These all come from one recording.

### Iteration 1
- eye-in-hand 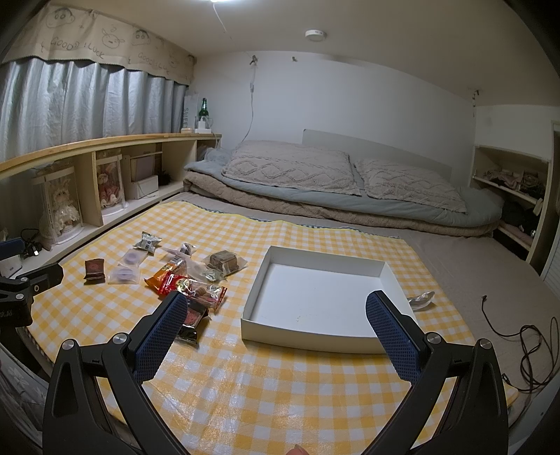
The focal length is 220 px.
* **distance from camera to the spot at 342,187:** 103.7 cm

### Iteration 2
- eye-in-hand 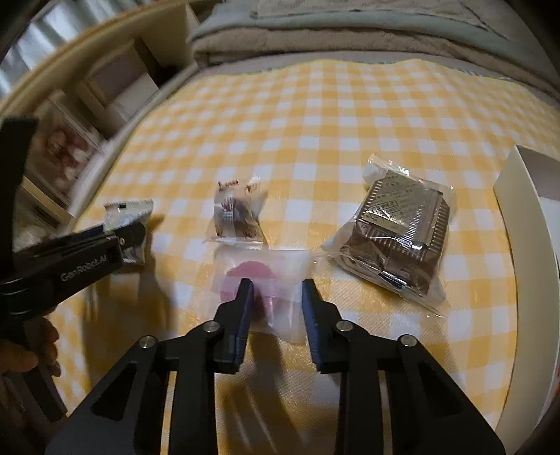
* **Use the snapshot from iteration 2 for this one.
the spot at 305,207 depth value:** 15.8 cm
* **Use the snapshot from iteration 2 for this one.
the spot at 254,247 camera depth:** 14.7 cm
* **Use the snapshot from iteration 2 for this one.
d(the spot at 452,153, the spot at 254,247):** 19.3 cm
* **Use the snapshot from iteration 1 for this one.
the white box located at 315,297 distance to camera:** 45.2 cm
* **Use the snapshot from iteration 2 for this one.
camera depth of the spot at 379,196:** 11.4 cm
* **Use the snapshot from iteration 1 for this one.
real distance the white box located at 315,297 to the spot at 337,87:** 133.3 cm
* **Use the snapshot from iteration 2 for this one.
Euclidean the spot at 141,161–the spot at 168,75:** 59.1 cm
